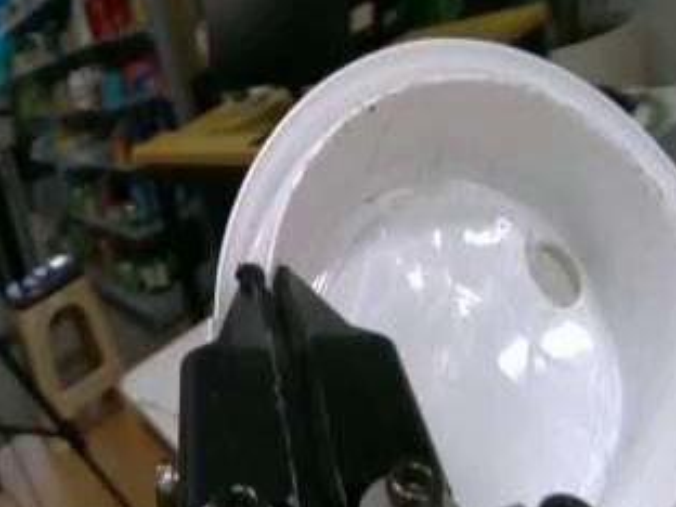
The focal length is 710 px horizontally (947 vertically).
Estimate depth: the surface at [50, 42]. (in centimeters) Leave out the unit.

356.0

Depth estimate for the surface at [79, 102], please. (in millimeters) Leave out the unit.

3323

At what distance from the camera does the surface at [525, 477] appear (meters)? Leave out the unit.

0.159

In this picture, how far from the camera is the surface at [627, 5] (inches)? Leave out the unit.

113.1

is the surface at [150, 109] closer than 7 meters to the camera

Yep.

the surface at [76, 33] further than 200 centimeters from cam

Yep.

